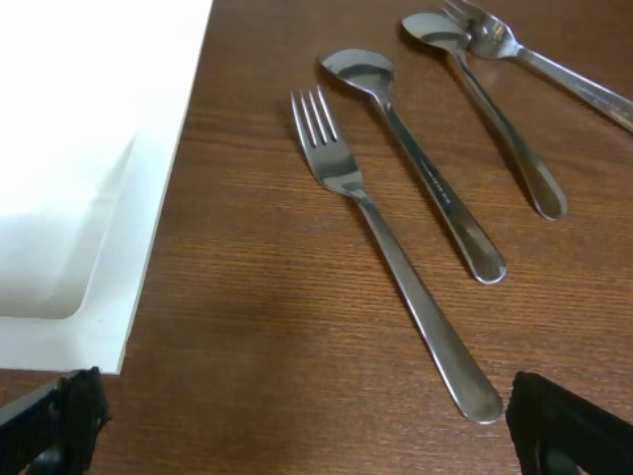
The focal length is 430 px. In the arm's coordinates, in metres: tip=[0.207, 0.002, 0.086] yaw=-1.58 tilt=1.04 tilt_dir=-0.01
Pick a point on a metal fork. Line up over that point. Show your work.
Metal fork: pixel (329, 157)
Spot straight below the gripper: (300, 454)
Offset right in the picture ≈ 0.015 m
Offset up in the picture ≈ 0.154 m
Picture right, in the arm's axes = (cos(yaw), sin(yaw)) = (cos(-1.58), sin(-1.58)) = (-0.009, -1.000)
Picture up, in the arm's axes = (-sin(yaw), cos(yaw)) = (1.000, -0.009)
Move = offset right × picture right + offset up × picture up = 0.015 × (-0.009, -1.000) + 0.154 × (1.000, -0.009) = (0.154, -0.016) m
New position = tip + move = (0.207, 0.002) + (0.154, -0.016) = (0.361, -0.014) m
Length of the move = √(0.154² + (-0.016)²) = 0.155 m
Lined up to begin with (within 0.02 m)? 0.155 ≥ 0.02, so no
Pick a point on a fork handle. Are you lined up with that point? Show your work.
Fork handle: pixel (472, 391)
Spot straight below the gripper: (300, 454)
Offset right in the picture ≈ 0.076 m
Offset up in the picture ≈ 0.026 m
Picture right, in the arm's axes = (cos(yaw), sin(yaw)) = (cos(-1.58), sin(-1.58)) = (-0.009, -1.000)
Picture up, in the arm's axes = (-sin(yaw), cos(yaw)) = (1.000, -0.009)
Move = offset right × picture right + offset up × picture up = 0.076 × (-0.009, -1.000) + 0.026 × (1.000, -0.009) = (0.025, -0.076) m
New position = tip + move = (0.207, 0.002) + (0.025, -0.076) = (0.232, -0.074) m
Length of the move = √(0.025² + (-0.076)²) = 0.080 m
Lined up (within 0.02 m)? 0.080 ≥ 0.02, so no
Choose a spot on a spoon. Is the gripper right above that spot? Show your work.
Spoon: pixel (364, 70)
Spot straight below the gripper: (300, 454)
Offset right in the picture ≈ 0.041 m
Offset up in the picture ≈ 0.231 m
Picture right, in the arm's axes = (cos(yaw), sin(yaw)) = (cos(-1.58), sin(-1.58)) = (-0.009, -1.000)
Picture up, in the arm's axes = (-sin(yaw), cos(yaw)) = (1.000, -0.009)
Move = offset right × picture right + offset up × picture up = 0.041 × (-0.009, -1.000) + 0.231 × (1.000, -0.009) = (0.231, -0.043) m
New position = tip + move = (0.207, 0.002) + (0.231, -0.043) = (0.438, -0.041) m
Length of the move = √(0.231² + (-0.043)²) = 0.235 m
Lined up (within 0.02 m)? 0.235 ≥ 0.02, so no
